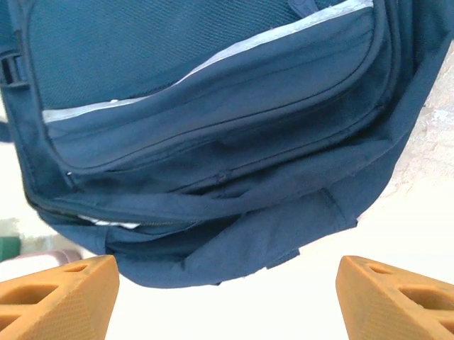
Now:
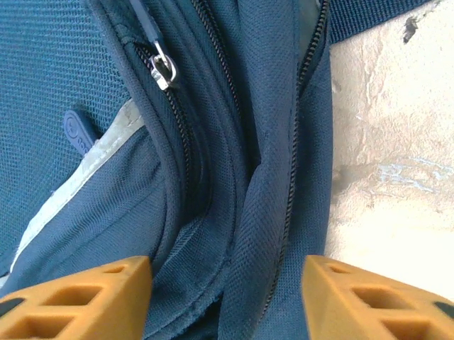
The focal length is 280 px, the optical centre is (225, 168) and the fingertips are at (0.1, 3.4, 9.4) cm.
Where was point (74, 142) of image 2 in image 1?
[298, 7]
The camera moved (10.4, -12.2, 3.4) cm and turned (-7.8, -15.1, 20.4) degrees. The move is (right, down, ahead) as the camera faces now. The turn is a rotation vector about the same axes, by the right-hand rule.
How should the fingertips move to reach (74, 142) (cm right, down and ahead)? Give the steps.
In image 1: (298, 7)
Lens distortion: small
Without the rotation = (298, 7) rotated by (7.8, 15.1, -20.4) degrees = (312, -99)
Parallax in y = -99 - 142 = -241 px
Pixels from centre = -99 - 168 = -267 px
Depth = (focal length * move down - pixels from centre * move ahead) / parallax = (280 * (-12.2) - (-267) * 3.4) / (-241) = (-3416 - (-907.8)) / (-241) = -2508.2 / (-241) = 10.4 cm
Right of the camera = (x - centre x) * depth / focal length = (74 - 225) * 10.4 / 280 = -5.6 cm
Down from the camera = (y - centre y) * depth / focal length = (142 - 168) * 10.4 / 280 = -1.0 cm
Offset = (right, down, depth) - fingertips = (-5.6, -1.0, 10.4) - (0.1, 3.4, 9.4) = (-5.7, -4.4, 1.0) cm
Between the fingers? no
